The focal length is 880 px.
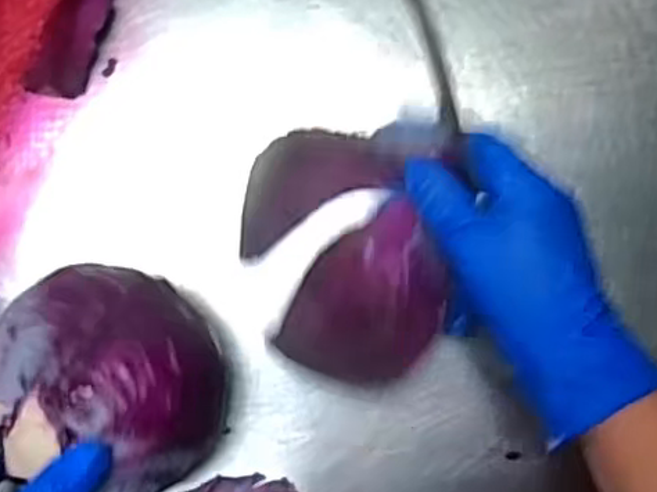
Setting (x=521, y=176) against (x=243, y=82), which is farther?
(x=243, y=82)

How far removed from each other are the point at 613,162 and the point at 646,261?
2.18 inches

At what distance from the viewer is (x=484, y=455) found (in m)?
0.490

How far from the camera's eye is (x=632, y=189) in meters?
0.500

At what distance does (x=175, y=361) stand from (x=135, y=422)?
0.111 feet

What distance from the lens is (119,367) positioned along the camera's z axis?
375 millimetres

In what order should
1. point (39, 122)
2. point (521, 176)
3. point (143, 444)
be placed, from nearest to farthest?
point (143, 444), point (521, 176), point (39, 122)

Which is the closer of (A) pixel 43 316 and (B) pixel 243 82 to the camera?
(A) pixel 43 316

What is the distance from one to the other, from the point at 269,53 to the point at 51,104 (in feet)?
0.407

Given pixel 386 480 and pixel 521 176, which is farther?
pixel 386 480

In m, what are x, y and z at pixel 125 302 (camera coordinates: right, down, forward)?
(-0.091, 0.025, 0.389)

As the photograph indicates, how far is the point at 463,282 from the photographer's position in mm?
413

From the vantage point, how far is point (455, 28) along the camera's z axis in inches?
19.45

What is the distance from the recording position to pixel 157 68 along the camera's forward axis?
0.493 meters

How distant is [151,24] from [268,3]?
0.065 m

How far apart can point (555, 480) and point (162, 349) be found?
0.755 ft

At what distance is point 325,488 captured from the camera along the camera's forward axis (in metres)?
0.494

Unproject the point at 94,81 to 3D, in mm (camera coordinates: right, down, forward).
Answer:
(-131, -92, 489)

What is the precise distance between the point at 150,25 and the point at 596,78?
242 millimetres

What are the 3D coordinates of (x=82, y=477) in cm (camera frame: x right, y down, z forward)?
(-10.4, 9.8, 35.8)

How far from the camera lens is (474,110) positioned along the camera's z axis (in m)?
0.493

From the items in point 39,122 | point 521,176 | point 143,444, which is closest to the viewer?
point 143,444

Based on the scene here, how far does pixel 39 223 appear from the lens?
0.492 meters
